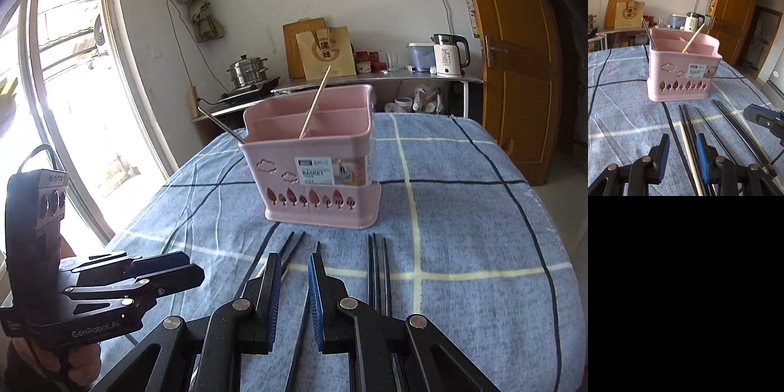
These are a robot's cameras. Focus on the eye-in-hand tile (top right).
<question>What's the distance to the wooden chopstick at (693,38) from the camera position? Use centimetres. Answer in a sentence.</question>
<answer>The range from the camera to the wooden chopstick at (693,38) is 22.1 cm.</answer>
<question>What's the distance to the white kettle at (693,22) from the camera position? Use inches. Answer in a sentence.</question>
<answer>The estimated depth of the white kettle at (693,22) from the camera is 42.1 in.</answer>
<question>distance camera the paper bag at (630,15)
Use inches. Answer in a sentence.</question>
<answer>The paper bag at (630,15) has a depth from the camera of 35.1 in.</answer>
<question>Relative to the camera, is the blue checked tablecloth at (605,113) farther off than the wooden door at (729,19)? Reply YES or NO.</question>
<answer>NO</answer>
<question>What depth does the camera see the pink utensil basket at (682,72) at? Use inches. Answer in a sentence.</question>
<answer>From where the picture was taken, the pink utensil basket at (682,72) is about 8.7 in away.</answer>
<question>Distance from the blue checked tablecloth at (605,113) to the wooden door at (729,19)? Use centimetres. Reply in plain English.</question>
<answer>Straight-line distance, the wooden door at (729,19) to the blue checked tablecloth at (605,113): 165.3 cm.</answer>
